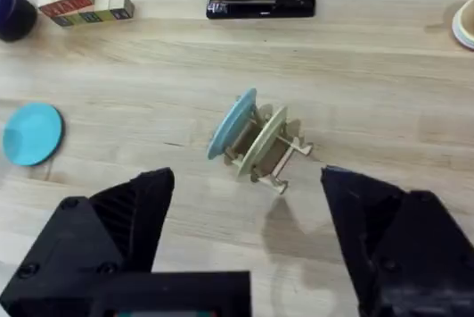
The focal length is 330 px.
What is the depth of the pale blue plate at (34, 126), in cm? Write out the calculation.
Actual size: about 11.9 cm
Opposite edges: (8, 158), (56, 110)
Size in the image = sqrt((56 - 8)^2 + (158 - 110)^2) = 68 px
Depth = focal length * actual size / size in the image = 330 * 11.9 / 68 = 57.8 cm
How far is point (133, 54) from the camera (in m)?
0.583
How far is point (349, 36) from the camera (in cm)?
51.7
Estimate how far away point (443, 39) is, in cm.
49.0
